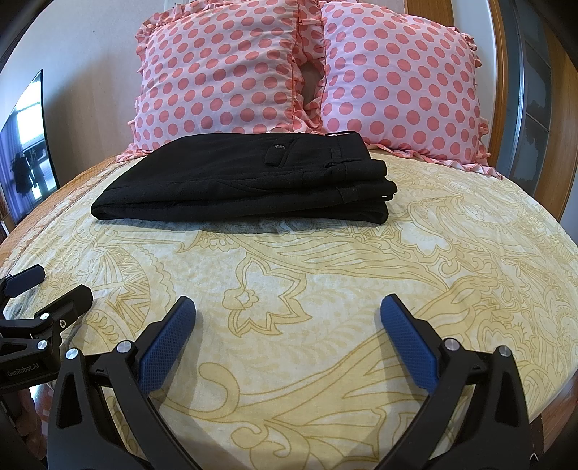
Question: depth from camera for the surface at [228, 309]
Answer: Roughly 11.8 cm from the viewpoint.

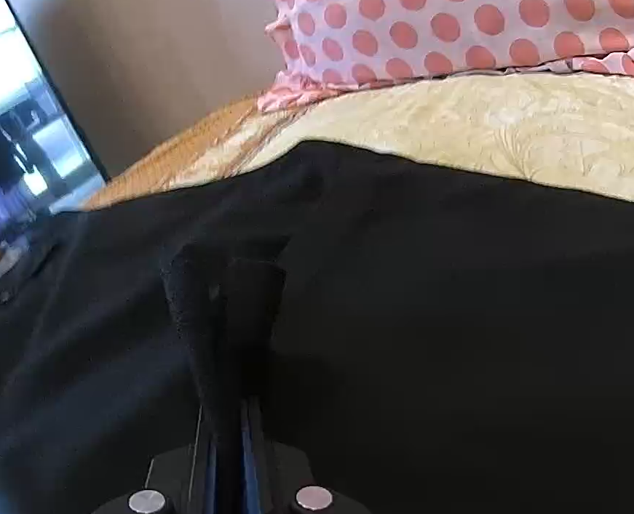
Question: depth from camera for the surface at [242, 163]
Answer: Roughly 39.5 cm from the viewpoint.

